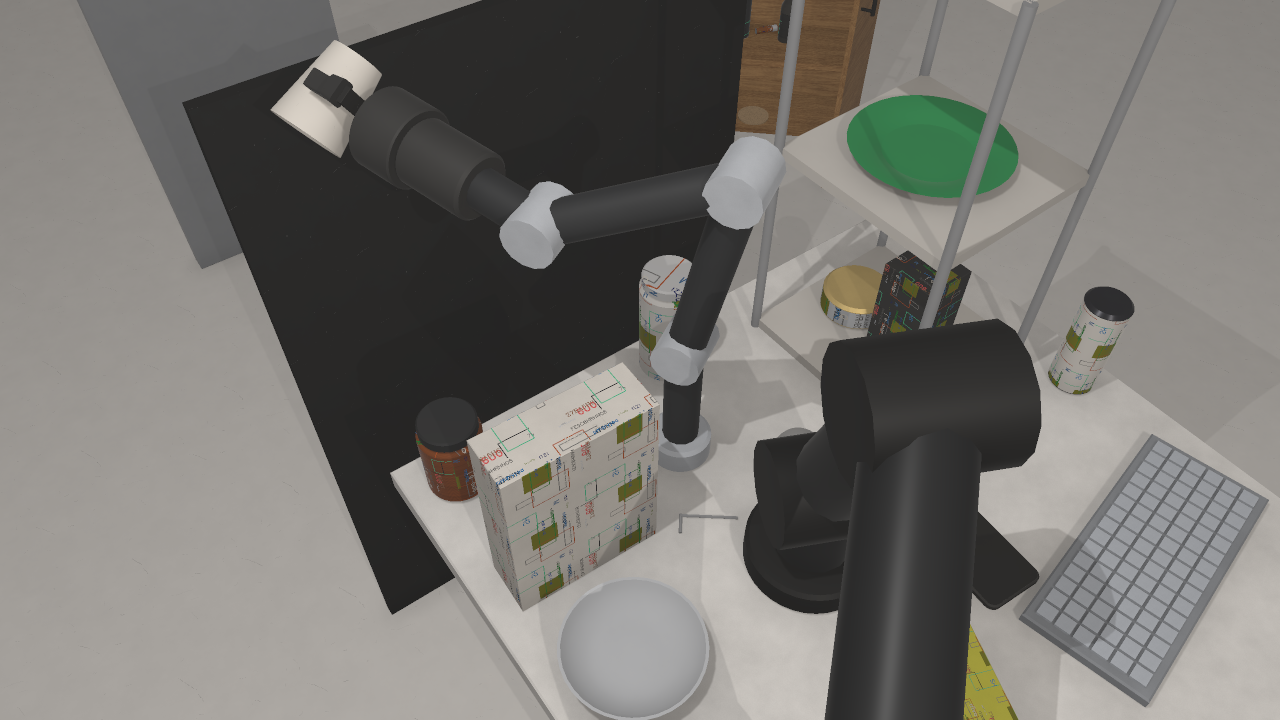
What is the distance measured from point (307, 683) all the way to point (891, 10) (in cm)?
285.5

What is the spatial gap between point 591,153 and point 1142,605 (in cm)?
92.6

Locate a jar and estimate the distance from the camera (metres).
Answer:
[448, 447], 0.984 metres

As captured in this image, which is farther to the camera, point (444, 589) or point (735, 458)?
point (444, 589)

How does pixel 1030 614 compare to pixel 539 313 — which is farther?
pixel 539 313

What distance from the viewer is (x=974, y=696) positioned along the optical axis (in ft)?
2.884

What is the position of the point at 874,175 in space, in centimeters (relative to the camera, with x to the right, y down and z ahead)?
(23.2, -18.3, 97.2)

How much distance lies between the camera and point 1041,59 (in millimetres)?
3233

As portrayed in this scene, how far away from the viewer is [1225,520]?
1028 millimetres

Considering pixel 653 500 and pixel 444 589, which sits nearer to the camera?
pixel 653 500

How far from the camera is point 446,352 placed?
5.046ft

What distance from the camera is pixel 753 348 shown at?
1.207 metres

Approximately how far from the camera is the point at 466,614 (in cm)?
192.7

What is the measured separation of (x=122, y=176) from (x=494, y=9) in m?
2.084

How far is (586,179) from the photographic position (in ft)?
4.864

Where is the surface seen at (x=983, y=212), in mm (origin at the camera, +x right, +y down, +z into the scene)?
(335, -144, 959)

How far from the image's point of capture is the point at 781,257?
2603mm

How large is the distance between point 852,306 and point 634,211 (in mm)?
465

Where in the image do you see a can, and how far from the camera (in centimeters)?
(850, 295), 120.0 centimeters
